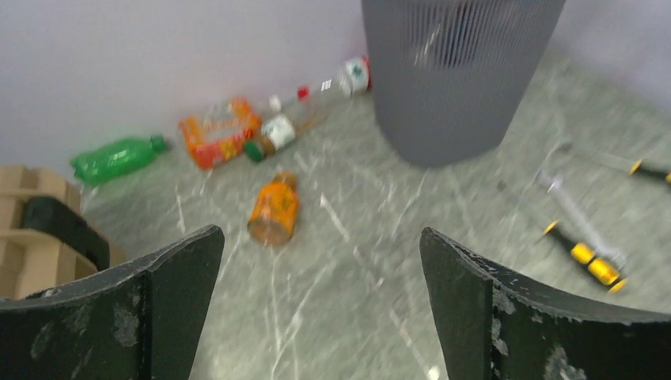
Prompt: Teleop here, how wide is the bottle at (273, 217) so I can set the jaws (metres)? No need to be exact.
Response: 0.06 m

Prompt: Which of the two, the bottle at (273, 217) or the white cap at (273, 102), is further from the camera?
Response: the white cap

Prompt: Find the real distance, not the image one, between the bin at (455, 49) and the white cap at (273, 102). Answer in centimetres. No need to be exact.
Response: 37 cm

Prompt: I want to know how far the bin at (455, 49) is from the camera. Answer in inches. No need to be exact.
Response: 15 in

